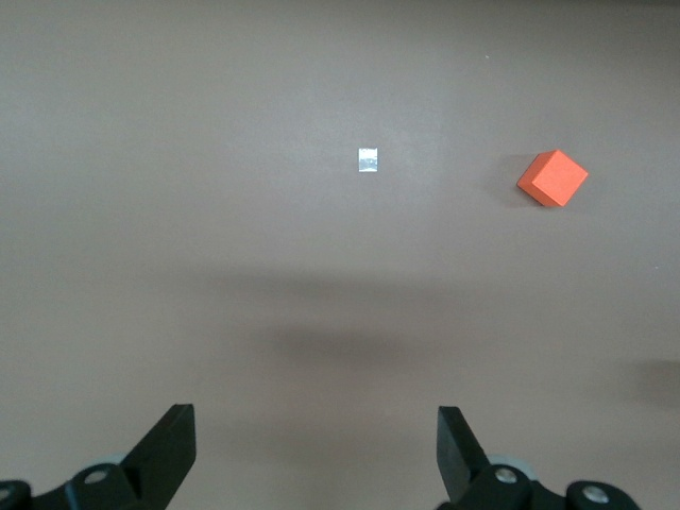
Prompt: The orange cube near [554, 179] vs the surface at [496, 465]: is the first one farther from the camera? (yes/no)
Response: Yes

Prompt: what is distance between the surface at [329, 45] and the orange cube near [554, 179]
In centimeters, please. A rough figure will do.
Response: Approx. 32cm

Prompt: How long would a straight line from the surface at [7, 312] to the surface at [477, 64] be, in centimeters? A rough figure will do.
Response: Approx. 71cm

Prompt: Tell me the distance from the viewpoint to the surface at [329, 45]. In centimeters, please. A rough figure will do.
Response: Approx. 51cm

